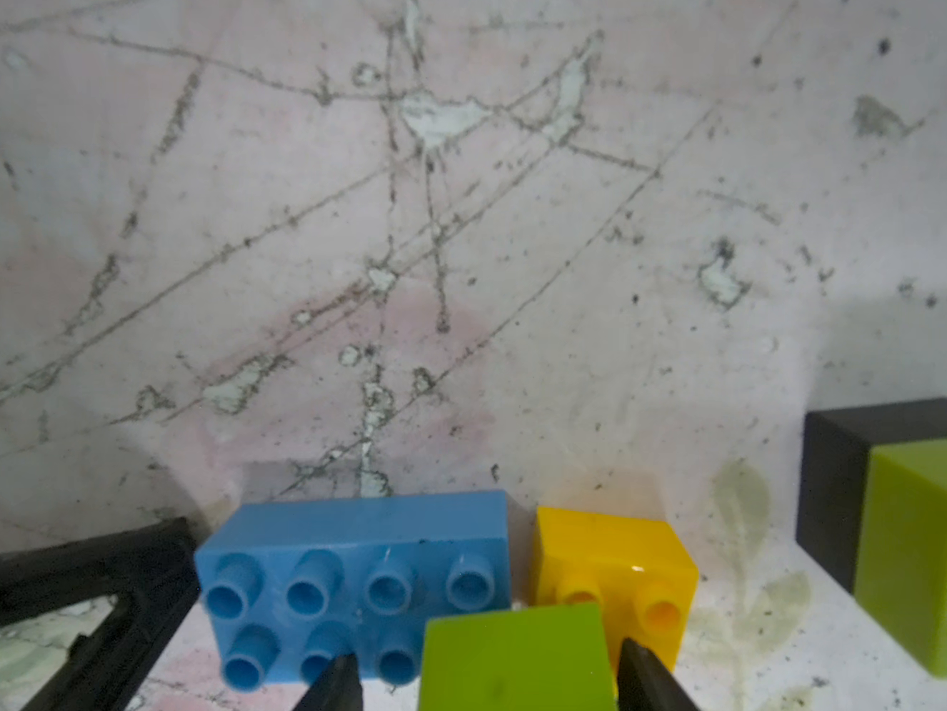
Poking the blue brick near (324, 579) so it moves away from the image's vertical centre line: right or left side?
right
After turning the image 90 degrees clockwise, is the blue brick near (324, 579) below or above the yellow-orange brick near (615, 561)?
above
